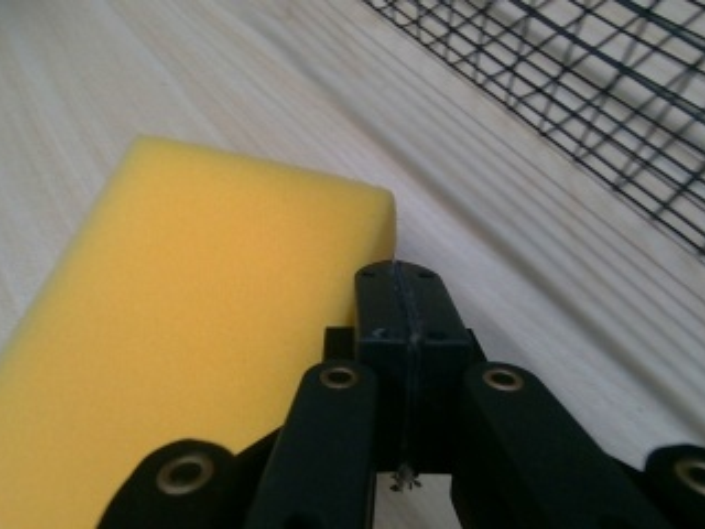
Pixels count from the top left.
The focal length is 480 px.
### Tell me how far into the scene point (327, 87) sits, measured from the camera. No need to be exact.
16 cm

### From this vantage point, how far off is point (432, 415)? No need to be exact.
8 cm

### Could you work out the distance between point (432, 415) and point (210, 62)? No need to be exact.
15 cm

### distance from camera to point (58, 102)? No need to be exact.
17 cm

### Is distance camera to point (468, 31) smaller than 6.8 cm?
Nope

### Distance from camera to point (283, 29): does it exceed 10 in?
Nope

